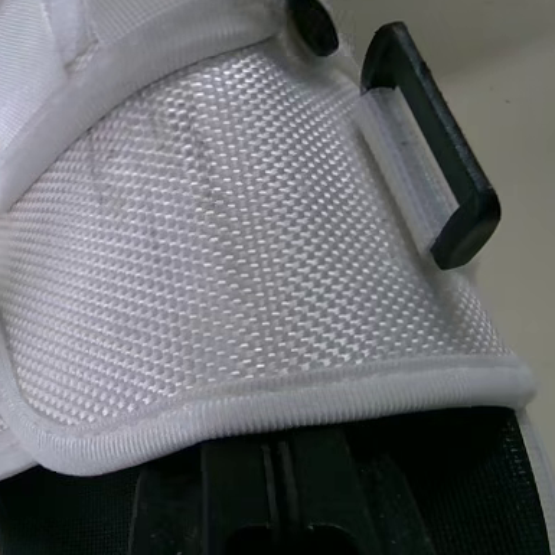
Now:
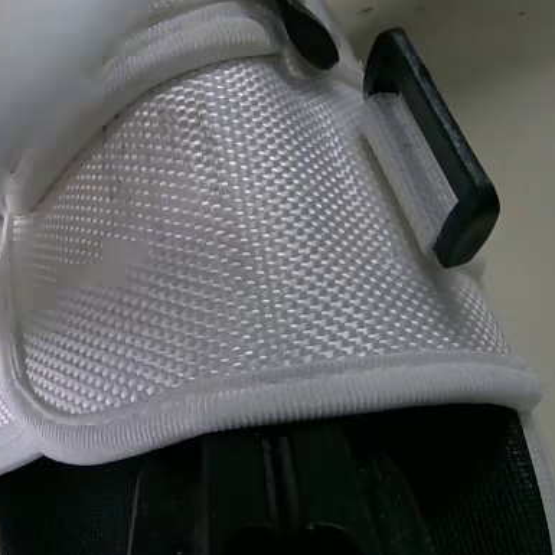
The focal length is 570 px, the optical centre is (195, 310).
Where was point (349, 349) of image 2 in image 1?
[347, 356]
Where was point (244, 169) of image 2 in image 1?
[237, 173]
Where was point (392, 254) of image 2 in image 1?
[389, 255]
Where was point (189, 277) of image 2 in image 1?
[185, 285]
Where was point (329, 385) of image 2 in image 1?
[333, 392]
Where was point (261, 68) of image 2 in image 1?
[256, 65]
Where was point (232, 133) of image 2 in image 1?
[224, 135]
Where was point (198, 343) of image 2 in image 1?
[195, 352]
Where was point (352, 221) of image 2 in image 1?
[349, 221]
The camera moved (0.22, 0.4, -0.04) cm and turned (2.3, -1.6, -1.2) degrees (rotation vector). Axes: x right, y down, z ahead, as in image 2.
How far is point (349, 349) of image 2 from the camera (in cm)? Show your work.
Same point in image 1: (347, 356)
Lens distortion: small
Without the rotation = (347, 356) rotated by (-2.3, 1.6, 1.2) degrees = (364, 383)
Parallax in y = 383 - 349 = 34 px
Pixels from centre = 383 - 310 = 73 px
Depth = (focal length · move down - pixels from centre · move ahead) / parallax = (570 · 0.4 - 73 · (-0.04)) / 34 = (228 - (-2.92)) / 34 = 230.92 / 34 = 6.8 cm
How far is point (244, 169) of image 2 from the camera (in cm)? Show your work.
Same point in image 1: (237, 173)
Lens distortion: small
Without the rotation = (237, 173) rotated by (-2.3, 1.6, 1.2) degrees = (255, 198)
Parallax in y = 198 - 169 = 29 px
Pixels from centre = 198 - 310 = -112 px
Depth = (focal length · move down - pixels from centre · move ahead) / parallax = (570 · 0.4 - (-112) · (-0.04)) / 29 = (228 - 4.48) / 29 = 223.52 / 29 = 7.7 cm
